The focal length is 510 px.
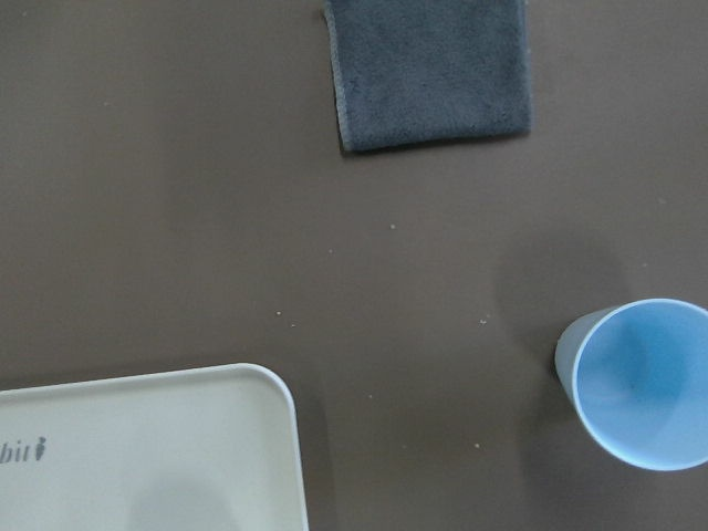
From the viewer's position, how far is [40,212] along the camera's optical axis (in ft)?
1.25

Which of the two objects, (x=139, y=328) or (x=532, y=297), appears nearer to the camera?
(x=532, y=297)

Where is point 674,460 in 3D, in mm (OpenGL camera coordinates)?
(147, -91, -235)

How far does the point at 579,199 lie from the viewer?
319 millimetres

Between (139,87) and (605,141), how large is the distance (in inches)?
12.65

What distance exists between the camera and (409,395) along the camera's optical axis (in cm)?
32.9

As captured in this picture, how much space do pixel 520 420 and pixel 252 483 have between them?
17.9cm

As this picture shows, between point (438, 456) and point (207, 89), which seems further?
point (207, 89)

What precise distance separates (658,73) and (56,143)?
416 millimetres

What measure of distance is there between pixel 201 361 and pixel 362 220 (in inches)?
5.78

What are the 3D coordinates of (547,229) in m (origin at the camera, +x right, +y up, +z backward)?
(0.120, 0.022, -0.321)

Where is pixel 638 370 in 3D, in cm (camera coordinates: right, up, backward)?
(17.1, -6.4, -30.8)

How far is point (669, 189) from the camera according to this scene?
0.31 m

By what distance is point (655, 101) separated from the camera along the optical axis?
315 millimetres

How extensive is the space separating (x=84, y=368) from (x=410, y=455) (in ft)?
0.78

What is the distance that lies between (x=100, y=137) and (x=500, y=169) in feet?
0.94

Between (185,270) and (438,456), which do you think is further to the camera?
(185,270)

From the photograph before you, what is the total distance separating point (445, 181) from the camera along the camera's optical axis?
1.093 ft

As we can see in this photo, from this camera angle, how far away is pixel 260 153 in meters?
0.35

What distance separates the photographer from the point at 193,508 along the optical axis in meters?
0.35

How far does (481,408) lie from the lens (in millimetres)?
322
